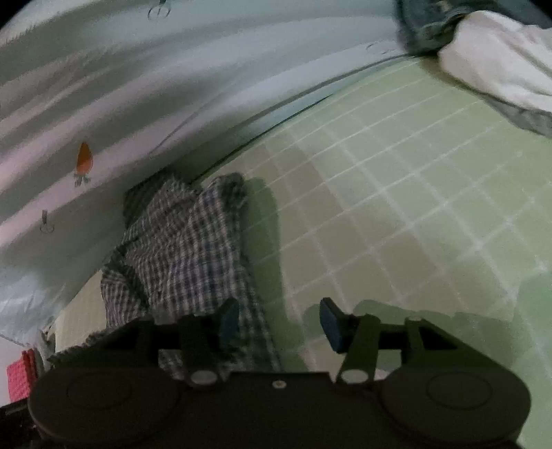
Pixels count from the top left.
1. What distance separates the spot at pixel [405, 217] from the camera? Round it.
18 centimetres
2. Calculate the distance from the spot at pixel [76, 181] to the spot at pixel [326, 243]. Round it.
35 centimetres
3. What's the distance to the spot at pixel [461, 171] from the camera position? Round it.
17 centimetres
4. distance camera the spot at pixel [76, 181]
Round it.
29 centimetres
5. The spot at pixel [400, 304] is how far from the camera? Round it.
15 centimetres
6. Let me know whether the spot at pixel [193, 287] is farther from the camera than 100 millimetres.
yes
